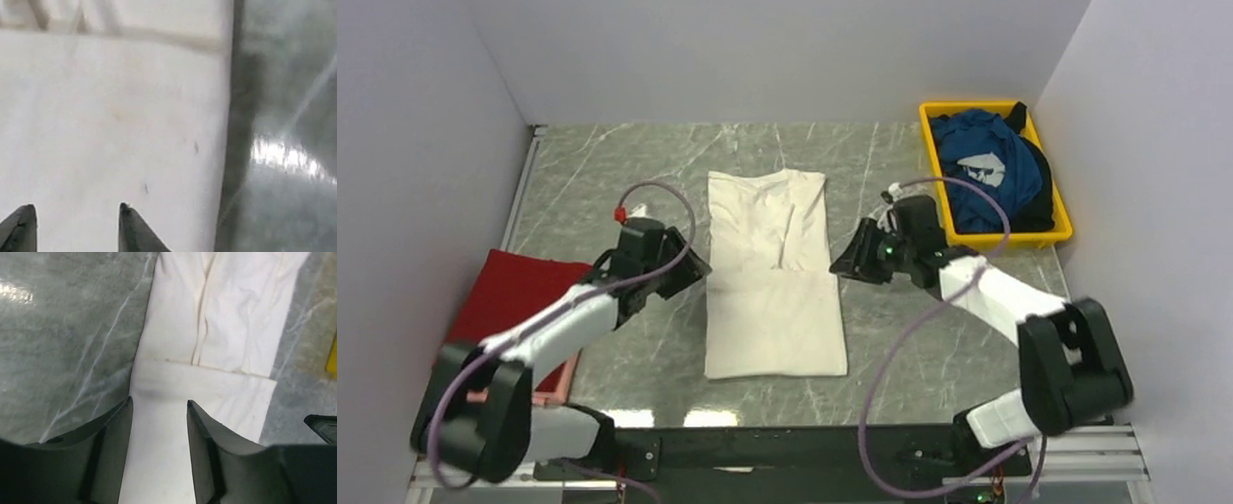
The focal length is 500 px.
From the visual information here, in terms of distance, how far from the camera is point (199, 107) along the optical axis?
19.6 centimetres

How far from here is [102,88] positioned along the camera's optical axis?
21.9cm

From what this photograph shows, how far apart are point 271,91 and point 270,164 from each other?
0.094 ft

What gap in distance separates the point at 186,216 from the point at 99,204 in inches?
1.99

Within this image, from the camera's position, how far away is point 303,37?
0.187 meters

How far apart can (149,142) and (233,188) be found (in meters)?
0.040

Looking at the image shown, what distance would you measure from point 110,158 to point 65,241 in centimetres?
6.4

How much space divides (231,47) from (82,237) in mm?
123

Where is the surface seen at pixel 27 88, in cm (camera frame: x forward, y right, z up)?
(24.4, -7.1, 1.9)

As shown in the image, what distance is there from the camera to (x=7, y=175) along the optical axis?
27.0cm

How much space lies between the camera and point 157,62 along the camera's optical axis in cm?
20.1

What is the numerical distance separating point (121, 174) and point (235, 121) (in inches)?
2.22

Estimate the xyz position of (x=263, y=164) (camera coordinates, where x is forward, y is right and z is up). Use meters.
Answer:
(0.204, 0.037, -0.016)

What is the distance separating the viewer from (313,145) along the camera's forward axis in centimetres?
19.2

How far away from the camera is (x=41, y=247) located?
264 millimetres

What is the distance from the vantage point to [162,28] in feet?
0.684

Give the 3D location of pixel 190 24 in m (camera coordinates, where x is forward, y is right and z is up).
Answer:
(0.202, 0.008, 0.040)

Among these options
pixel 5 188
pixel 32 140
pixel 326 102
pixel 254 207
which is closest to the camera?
pixel 326 102

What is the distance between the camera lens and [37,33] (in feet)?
0.768

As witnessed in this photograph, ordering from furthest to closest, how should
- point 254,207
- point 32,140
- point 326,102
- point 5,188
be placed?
point 5,188, point 32,140, point 254,207, point 326,102

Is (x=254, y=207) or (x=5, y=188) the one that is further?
(x=5, y=188)

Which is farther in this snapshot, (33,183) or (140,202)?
(33,183)

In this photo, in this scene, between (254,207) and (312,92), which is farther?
(254,207)
